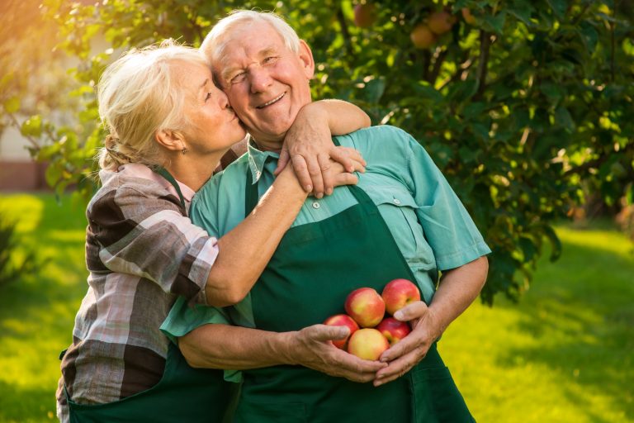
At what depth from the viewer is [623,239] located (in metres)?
10.7

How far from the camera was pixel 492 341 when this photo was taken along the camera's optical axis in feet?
20.2

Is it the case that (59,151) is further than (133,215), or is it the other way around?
(59,151)

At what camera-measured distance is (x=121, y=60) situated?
2467mm

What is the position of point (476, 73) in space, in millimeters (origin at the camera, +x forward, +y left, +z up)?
(3525, -686, 594)

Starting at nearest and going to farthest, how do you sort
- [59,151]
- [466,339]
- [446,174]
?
1. [446,174]
2. [59,151]
3. [466,339]

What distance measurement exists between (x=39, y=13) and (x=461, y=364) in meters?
3.62

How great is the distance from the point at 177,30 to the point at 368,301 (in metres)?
1.82

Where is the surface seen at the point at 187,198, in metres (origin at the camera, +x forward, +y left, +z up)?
(2.37, 0.37, 0.04)

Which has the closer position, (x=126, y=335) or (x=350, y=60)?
(x=126, y=335)

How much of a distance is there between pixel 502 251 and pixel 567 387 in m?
2.00

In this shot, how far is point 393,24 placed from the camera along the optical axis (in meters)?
3.93

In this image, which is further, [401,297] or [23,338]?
[23,338]

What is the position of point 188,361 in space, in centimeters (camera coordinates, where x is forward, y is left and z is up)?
(224, 35, -41)

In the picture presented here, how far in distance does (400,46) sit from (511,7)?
2.75ft

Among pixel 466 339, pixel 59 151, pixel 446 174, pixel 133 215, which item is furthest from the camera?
pixel 466 339

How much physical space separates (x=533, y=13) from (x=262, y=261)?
5.79ft

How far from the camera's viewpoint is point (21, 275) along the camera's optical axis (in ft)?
27.7

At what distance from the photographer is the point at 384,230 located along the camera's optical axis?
2213 mm

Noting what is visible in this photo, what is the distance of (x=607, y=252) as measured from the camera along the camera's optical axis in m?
9.72

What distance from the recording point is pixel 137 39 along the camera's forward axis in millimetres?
3535

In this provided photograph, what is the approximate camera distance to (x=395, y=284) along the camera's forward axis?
2129mm

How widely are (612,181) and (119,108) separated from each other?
2.40 m
